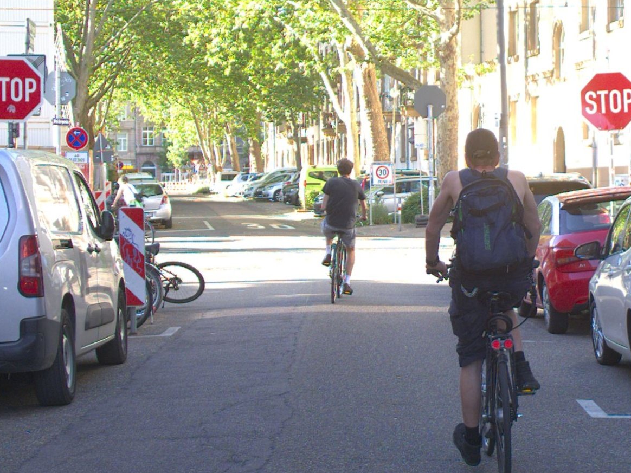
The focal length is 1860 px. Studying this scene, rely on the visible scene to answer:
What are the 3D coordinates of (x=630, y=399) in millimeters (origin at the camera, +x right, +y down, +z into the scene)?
(2238, 1152, 13141)

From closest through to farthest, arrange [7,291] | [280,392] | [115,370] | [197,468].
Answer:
[197,468] → [7,291] → [280,392] → [115,370]

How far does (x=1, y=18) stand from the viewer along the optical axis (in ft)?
179

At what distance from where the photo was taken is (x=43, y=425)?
1209cm

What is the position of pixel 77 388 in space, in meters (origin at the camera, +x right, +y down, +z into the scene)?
(-1.63, 1.04, 12.85)

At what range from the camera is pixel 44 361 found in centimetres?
1230

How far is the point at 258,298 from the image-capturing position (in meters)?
24.4

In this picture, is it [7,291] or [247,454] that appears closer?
[247,454]

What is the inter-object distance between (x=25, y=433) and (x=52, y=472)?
6.00 feet

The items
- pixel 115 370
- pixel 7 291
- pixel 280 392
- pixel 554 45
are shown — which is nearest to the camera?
pixel 7 291

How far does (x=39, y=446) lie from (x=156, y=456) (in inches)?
40.3

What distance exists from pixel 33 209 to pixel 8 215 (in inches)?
6.6

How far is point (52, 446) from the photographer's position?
11050 millimetres

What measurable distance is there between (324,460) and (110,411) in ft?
9.39

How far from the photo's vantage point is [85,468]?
10.1m

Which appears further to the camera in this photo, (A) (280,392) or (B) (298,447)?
(A) (280,392)

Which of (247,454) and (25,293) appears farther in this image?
(25,293)

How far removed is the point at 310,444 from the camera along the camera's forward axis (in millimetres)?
10740

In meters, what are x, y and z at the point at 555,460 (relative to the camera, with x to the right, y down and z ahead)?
(1.32, 1.23, 10.19)

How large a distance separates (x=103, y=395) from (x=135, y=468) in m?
3.78

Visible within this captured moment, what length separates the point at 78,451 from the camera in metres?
10.7

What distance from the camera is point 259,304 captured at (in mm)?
23338

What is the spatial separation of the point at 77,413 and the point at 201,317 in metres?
9.02
